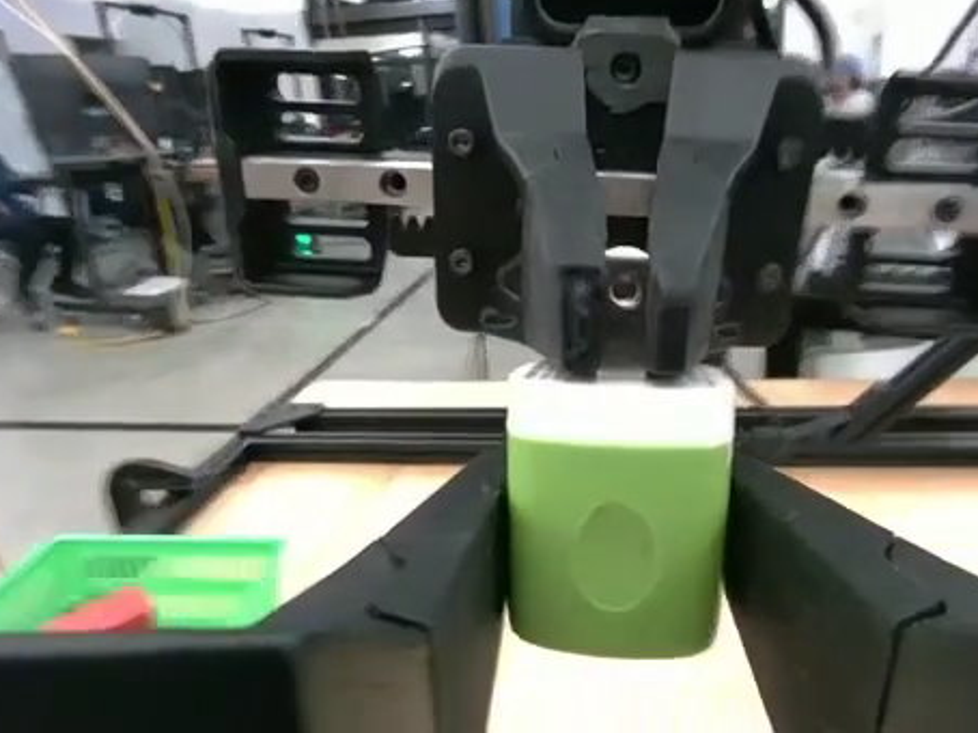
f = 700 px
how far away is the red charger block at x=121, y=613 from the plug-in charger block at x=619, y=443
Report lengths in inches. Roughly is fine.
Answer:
roughly 14 in
